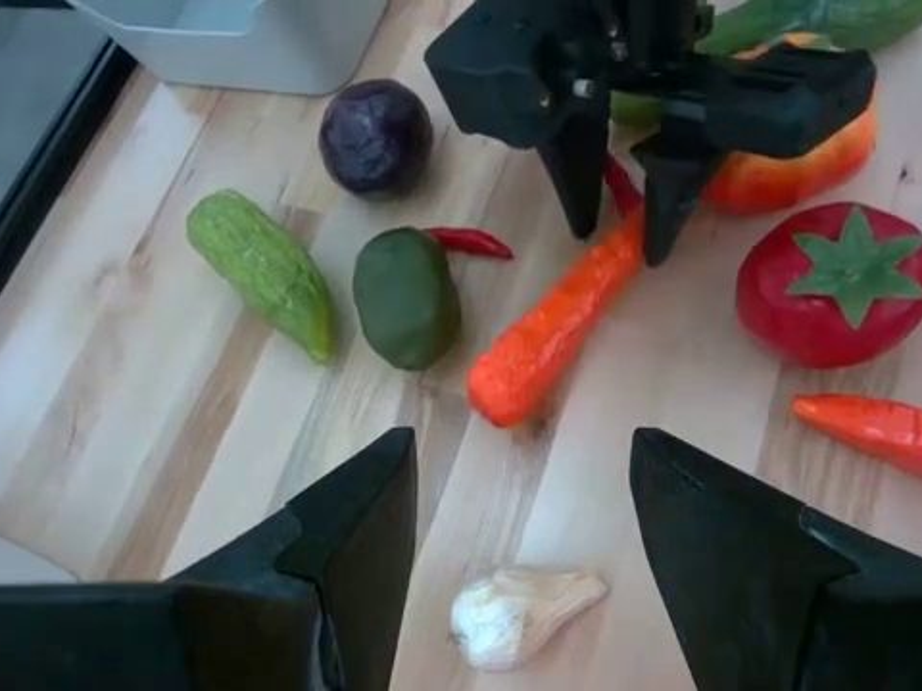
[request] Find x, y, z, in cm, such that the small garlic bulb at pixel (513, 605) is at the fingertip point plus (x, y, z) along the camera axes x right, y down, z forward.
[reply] (0.8, 8.0, 13.2)
